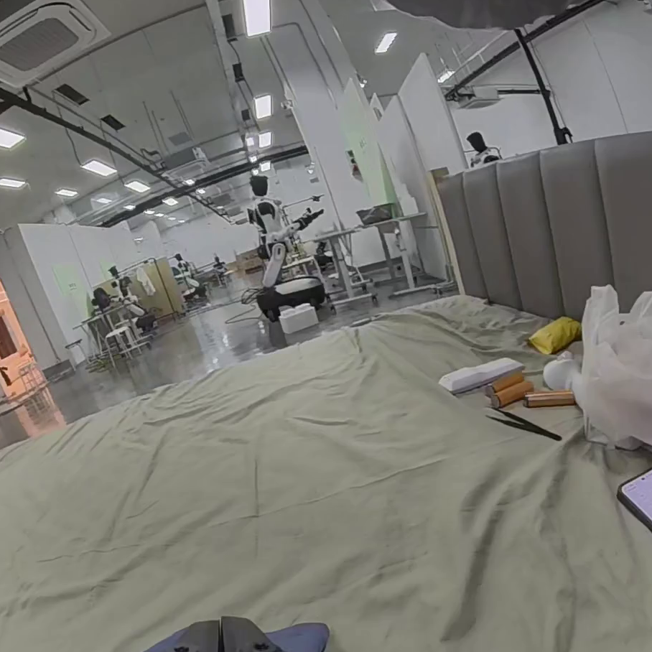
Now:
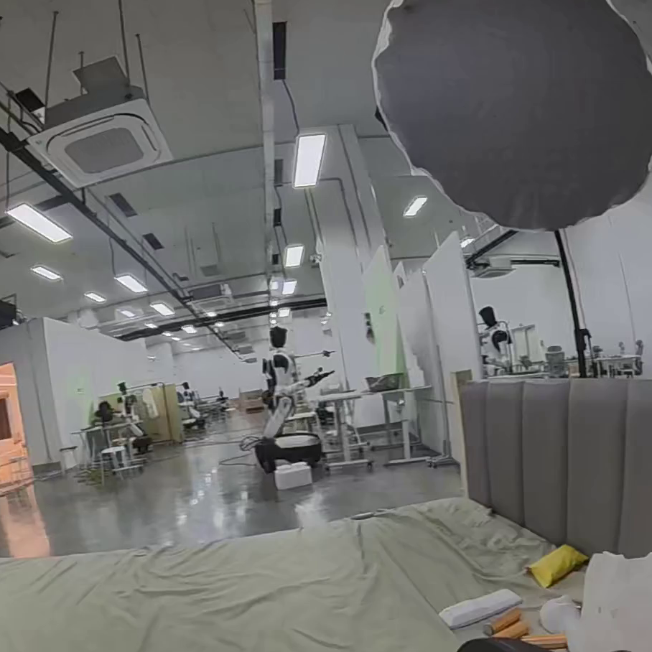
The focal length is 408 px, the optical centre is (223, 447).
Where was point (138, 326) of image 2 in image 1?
[117, 210]
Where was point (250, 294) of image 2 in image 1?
[226, 154]
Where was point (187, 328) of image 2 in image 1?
[168, 201]
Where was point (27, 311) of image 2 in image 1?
[0, 224]
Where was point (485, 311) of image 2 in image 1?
[472, 137]
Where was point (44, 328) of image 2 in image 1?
[21, 235]
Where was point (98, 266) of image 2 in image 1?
[61, 160]
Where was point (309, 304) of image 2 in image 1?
[290, 153]
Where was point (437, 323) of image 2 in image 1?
[421, 148]
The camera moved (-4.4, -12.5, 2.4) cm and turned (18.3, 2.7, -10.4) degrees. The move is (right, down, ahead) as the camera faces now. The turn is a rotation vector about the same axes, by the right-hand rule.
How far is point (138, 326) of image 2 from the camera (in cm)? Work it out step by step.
Same point in image 1: (117, 210)
Lens distortion: too large to triangulate
Depth by eye ≈ 741.9 cm
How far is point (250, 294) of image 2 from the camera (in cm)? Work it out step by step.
Same point in image 1: (226, 154)
Lens distortion: too large to triangulate
Depth by eye ≈ 728.9 cm
